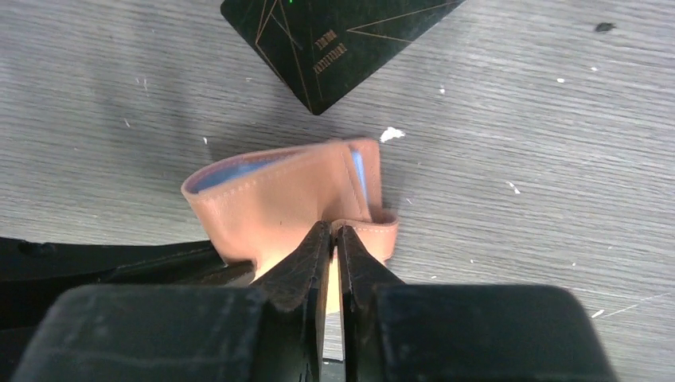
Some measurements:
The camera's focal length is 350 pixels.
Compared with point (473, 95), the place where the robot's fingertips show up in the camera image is lower.
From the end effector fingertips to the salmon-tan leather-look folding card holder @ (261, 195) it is 34 mm.
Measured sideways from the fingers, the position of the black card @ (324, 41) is 3 mm to the left.
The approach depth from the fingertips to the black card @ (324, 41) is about 43 mm.
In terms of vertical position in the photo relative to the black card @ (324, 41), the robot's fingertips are further down.
